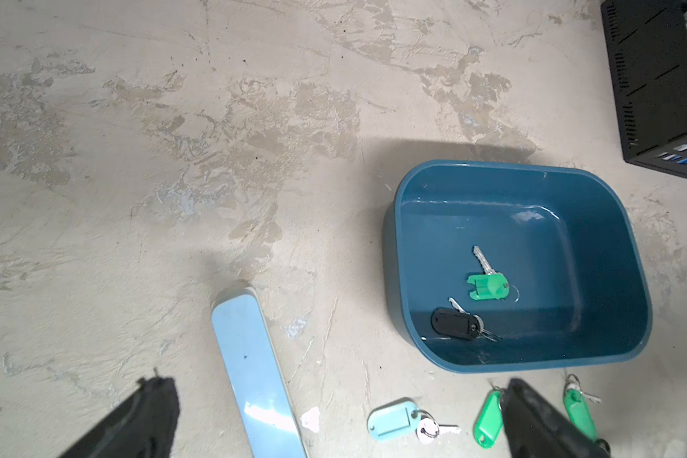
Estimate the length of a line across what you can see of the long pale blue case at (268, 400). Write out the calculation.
Actual size ≈ 3.2 cm
Edge pixels: (239, 410), (287, 395)
Size in pixels = √((287 − 239)² + (410 − 395)²) = 50 px
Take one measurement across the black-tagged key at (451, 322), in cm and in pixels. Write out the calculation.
Actual size ≈ 4.9 cm
Edge pixels: (431, 318), (480, 328)
Size in pixels = √((480 − 431)² + (328 − 318)²) = 50 px
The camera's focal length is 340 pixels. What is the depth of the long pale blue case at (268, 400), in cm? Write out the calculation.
Distance = focal length × actual size / size in pixels = 340 × 3.2 / 50 = 21.8 cm
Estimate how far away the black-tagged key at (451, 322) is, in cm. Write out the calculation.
Distance = focal length × actual size / size in pixels = 340 × 4.9 / 50 = 33.3 cm
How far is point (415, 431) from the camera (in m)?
0.296
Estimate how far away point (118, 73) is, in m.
0.333
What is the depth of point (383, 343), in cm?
31.2
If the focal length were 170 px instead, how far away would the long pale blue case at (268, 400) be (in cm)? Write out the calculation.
Distance = focal length × actual size / size in pixels = 170 × 3.2 / 50 = 10.9 cm
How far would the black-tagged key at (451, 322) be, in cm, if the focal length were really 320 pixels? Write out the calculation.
Distance = focal length × actual size / size in pixels = 320 × 4.9 / 50 = 31.4 cm
